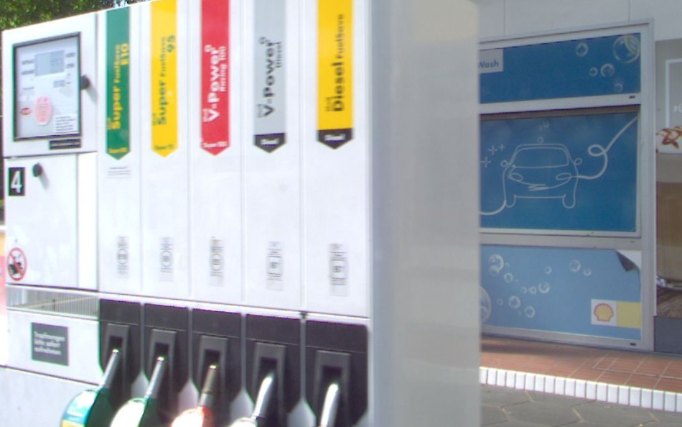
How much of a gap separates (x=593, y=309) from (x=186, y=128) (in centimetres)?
561

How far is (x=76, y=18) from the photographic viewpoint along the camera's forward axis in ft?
5.91

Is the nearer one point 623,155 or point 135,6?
point 135,6

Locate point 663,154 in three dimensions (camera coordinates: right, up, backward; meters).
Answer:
(2.80, 0.49, -6.04)

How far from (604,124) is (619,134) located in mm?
155

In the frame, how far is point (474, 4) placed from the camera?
168 cm

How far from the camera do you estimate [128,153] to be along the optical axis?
1687mm

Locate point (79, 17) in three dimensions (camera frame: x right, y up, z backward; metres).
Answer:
(-0.66, 0.48, -1.78)

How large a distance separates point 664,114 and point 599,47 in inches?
32.2

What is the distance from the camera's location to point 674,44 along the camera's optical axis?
5.97 meters

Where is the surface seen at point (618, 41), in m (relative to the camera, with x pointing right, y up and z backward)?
(2.49, 1.48, -6.22)

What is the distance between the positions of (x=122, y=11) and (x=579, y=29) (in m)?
5.44

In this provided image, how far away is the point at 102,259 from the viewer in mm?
18351

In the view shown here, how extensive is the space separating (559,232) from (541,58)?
1576 millimetres

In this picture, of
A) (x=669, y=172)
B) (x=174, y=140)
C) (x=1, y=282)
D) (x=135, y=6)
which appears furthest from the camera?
(x=1, y=282)

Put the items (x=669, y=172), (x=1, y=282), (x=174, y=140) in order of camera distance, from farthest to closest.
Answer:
(x=1, y=282), (x=669, y=172), (x=174, y=140)

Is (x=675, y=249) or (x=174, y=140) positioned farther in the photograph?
(x=675, y=249)

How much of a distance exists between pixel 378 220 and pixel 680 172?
16.9 ft

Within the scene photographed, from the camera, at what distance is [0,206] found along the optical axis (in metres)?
1.95

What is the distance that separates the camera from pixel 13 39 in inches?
78.9

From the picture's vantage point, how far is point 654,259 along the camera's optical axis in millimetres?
6089

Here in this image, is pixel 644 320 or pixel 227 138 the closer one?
pixel 227 138

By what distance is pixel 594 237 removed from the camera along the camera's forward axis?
21.0 ft
